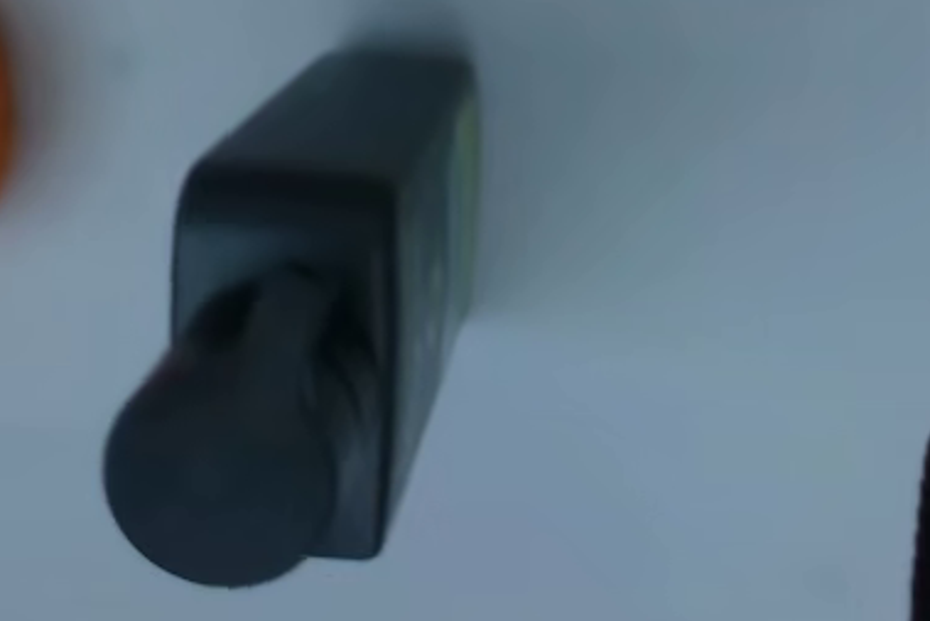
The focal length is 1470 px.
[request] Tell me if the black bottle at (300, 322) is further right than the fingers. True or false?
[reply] False
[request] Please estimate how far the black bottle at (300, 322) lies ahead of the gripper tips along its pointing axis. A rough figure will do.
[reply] The forward distance from the fingertips along the approach axis to the black bottle at (300, 322) is 73 mm.
